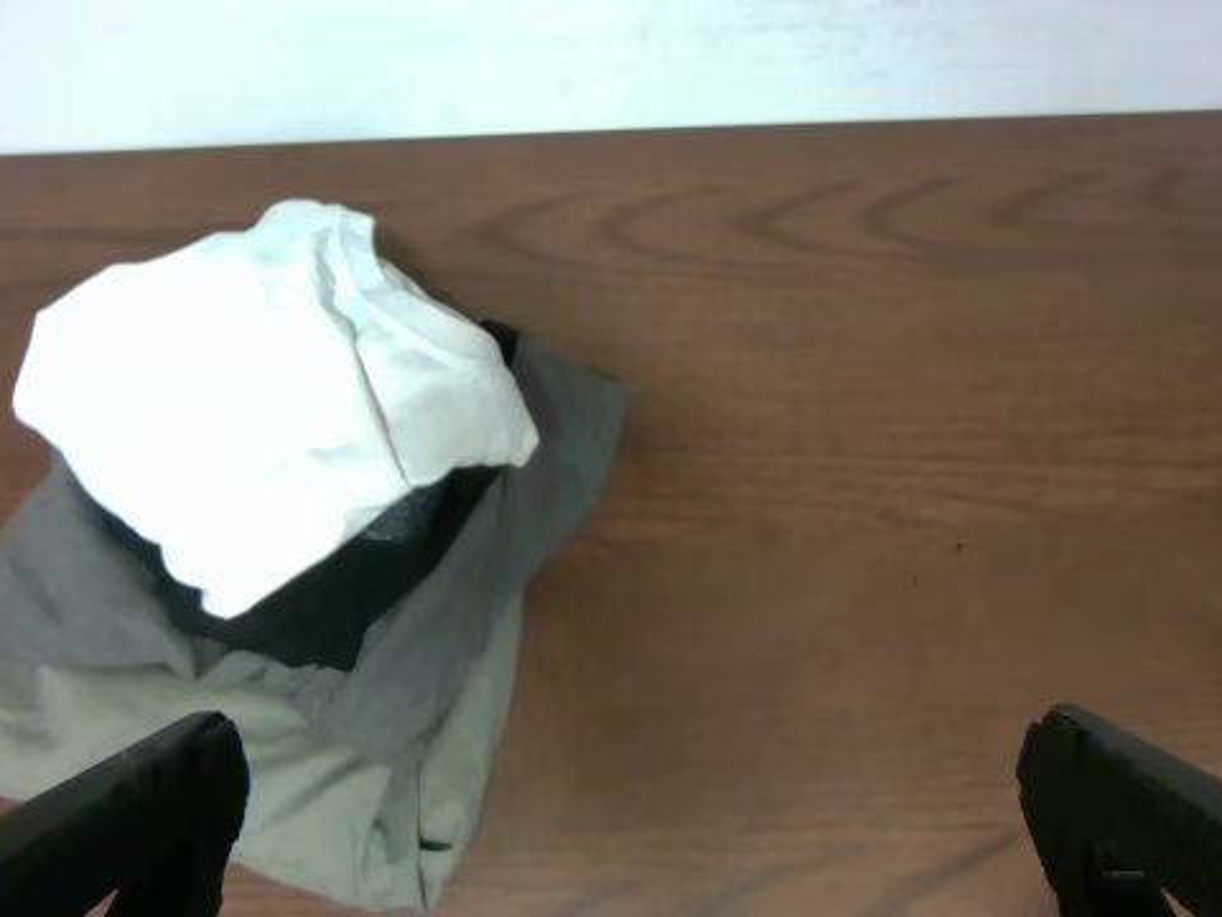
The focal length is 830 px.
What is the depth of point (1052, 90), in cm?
66.8
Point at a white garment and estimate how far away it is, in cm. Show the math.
Position in the image: (255, 390)
Edges: (84, 488), (433, 303)
Apparent span = sqrt((433 - 84)^2 + (488 - 303)^2) = 395 px
True span ≈ 17.7 cm
Distance = focal length * true span / apparent span = 830 * 17.7 / 395 = 37.2 cm
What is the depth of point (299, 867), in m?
0.397
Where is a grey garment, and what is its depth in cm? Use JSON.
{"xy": [57, 610], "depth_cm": 40.9}
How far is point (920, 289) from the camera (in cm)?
60.8
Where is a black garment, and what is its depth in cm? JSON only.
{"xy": [306, 625], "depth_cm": 38.4}
